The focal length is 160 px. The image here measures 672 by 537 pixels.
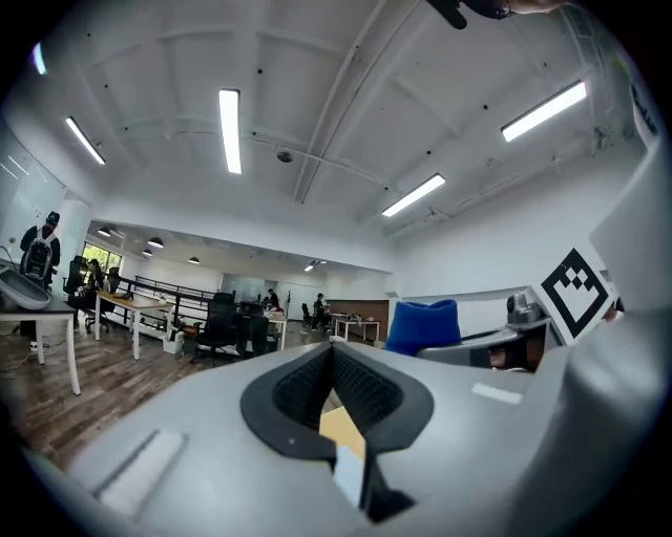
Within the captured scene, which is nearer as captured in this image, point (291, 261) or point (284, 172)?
point (284, 172)

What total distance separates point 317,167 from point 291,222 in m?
1.35

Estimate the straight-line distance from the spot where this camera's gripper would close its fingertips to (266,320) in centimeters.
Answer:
204.7

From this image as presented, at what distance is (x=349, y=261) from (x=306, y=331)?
346.8cm

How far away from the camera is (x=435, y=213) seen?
2.93 m

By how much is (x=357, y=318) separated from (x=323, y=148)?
436.8 centimetres

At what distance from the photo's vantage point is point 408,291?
153.11 inches

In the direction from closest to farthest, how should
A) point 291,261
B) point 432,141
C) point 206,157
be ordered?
1. point 432,141
2. point 206,157
3. point 291,261

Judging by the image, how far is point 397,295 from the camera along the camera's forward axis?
4158 millimetres

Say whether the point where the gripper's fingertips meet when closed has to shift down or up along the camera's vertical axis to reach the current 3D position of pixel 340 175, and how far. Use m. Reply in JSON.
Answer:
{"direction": "up", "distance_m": 1.870}

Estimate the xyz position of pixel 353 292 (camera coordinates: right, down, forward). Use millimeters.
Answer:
(760, 1019, 6151)

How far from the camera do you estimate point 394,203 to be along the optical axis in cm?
259.9

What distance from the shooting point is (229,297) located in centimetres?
250.2

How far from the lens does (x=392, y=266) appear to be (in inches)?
171.99

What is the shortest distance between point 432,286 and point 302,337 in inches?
162.07

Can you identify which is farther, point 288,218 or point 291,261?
point 291,261

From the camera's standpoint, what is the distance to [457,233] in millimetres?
2940

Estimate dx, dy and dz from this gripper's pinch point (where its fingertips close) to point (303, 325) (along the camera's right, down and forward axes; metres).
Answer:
(-1.141, 2.192, 5.592)

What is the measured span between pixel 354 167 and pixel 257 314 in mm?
2917

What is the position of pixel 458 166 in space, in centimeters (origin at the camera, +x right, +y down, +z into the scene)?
(221.5, -179.2, 210.7)

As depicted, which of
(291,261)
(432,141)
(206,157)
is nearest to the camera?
(432,141)

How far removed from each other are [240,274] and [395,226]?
5170 mm

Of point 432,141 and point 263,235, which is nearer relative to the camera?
point 432,141

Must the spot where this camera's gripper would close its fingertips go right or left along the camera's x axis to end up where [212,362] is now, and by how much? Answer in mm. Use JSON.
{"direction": "left", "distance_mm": 1881}

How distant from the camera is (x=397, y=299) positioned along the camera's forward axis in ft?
13.86

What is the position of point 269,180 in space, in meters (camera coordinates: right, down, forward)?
(-1.455, -1.931, 3.167)

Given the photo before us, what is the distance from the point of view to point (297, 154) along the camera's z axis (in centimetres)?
252.0
